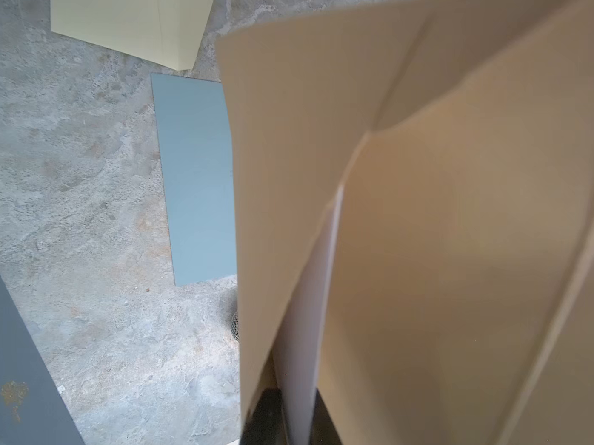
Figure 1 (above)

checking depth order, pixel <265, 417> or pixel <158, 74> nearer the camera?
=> Pixel <265, 417>
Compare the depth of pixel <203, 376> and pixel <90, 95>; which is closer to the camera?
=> Pixel <90, 95>
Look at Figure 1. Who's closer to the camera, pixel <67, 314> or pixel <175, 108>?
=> Pixel <67, 314>
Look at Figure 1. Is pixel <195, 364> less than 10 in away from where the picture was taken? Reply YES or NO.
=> NO
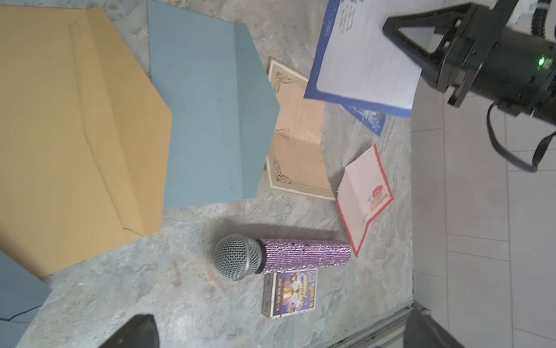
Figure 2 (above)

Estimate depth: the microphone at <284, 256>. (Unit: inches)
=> 15.4 in
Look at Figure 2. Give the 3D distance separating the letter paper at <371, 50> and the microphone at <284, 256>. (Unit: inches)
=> 10.0 in
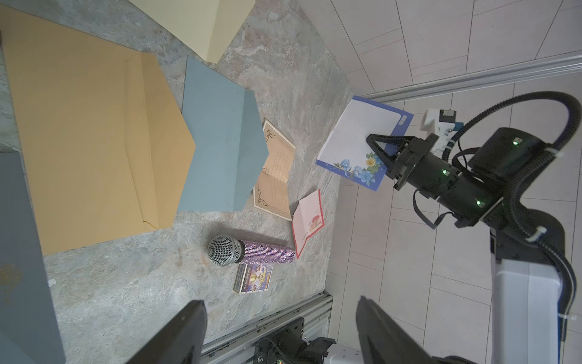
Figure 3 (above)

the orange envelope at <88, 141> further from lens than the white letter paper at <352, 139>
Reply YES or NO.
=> NO
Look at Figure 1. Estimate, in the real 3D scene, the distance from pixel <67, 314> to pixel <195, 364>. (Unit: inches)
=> 5.8 in
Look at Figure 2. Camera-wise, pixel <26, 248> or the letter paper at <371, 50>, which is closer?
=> Pixel <26, 248>
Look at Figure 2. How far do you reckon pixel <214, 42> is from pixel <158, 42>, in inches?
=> 2.7 in
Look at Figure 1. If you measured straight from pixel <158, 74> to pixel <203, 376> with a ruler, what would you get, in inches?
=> 13.1 in
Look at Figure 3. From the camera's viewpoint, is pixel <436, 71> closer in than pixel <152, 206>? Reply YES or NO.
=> NO
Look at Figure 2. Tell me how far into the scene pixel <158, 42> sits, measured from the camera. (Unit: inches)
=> 12.8 in
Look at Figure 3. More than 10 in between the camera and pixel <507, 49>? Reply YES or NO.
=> YES
